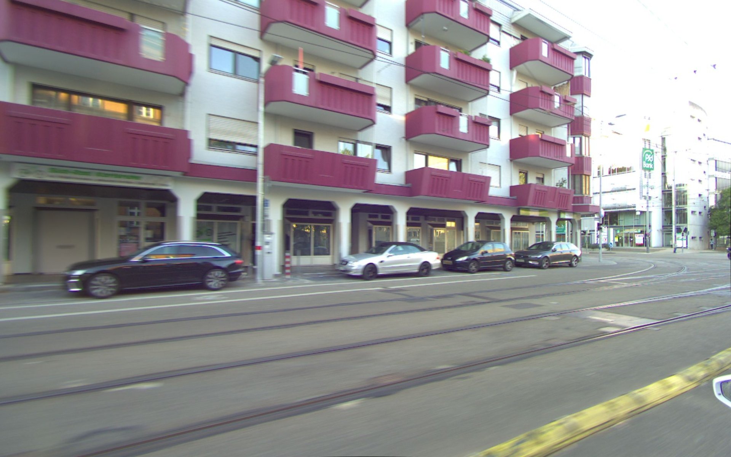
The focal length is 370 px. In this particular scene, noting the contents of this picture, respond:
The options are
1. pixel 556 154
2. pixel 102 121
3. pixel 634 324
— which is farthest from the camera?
pixel 556 154

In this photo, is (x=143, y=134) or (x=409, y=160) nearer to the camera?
(x=143, y=134)

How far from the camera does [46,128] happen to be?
1014cm

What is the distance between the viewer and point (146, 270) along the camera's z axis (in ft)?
34.0

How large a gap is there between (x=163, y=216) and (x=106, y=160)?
5745 mm

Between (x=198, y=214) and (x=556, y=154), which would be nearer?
(x=198, y=214)

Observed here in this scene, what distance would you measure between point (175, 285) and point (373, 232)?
12369 millimetres

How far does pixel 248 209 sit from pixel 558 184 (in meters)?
20.0

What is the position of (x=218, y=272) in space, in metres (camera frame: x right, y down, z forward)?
(-4.71, 1.26, 11.77)

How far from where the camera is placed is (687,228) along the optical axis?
65425mm

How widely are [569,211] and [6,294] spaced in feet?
96.7

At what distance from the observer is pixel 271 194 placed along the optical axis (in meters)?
15.0

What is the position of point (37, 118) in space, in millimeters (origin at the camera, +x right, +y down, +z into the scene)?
(-8797, -2875, 9973)

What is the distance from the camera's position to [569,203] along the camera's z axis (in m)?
26.3

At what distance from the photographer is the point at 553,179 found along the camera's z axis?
25.9m

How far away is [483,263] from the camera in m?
18.5

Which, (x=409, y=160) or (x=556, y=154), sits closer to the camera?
(x=409, y=160)

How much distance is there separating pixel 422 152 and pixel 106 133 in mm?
13572

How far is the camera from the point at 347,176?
605 inches

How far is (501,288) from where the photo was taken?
36.9ft

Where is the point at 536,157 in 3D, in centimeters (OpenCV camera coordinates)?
(1034, -432, 2304)

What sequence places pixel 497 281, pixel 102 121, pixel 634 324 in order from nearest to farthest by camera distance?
pixel 634 324, pixel 102 121, pixel 497 281

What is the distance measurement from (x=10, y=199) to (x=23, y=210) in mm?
504
